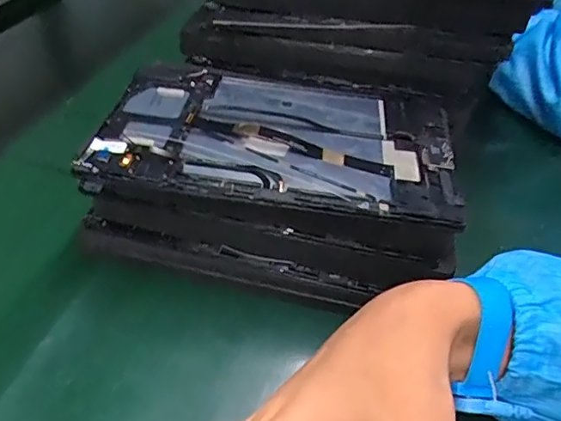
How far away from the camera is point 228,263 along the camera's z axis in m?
0.360

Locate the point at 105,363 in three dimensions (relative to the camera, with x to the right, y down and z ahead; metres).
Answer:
(-0.108, 0.095, 0.322)

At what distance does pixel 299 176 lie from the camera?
336 millimetres

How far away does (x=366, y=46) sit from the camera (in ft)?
1.361

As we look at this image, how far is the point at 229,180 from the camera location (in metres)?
0.325

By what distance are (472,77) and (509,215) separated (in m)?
0.255

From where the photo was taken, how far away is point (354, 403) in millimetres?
218

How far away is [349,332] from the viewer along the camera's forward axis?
24.7 centimetres

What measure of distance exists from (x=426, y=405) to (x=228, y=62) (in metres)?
0.322

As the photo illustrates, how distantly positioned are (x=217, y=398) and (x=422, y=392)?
0.135 m

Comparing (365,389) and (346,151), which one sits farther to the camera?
(346,151)

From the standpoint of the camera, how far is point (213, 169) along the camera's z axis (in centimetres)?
33.2

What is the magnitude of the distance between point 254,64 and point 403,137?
0.476ft

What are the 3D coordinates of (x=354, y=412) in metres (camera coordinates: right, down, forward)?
(0.030, 0.082, 0.215)

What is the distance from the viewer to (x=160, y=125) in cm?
36.3

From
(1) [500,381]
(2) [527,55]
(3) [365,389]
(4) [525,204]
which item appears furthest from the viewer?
(4) [525,204]

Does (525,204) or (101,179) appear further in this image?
(525,204)

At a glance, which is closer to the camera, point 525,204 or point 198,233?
point 198,233

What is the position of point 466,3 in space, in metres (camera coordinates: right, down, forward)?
(0.138, -0.154, 0.399)

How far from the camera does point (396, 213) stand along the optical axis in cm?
31.7

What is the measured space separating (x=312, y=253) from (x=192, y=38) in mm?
220

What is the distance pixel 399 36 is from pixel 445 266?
18.2 cm

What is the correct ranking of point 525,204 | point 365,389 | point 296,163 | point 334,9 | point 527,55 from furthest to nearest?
point 525,204
point 527,55
point 334,9
point 296,163
point 365,389
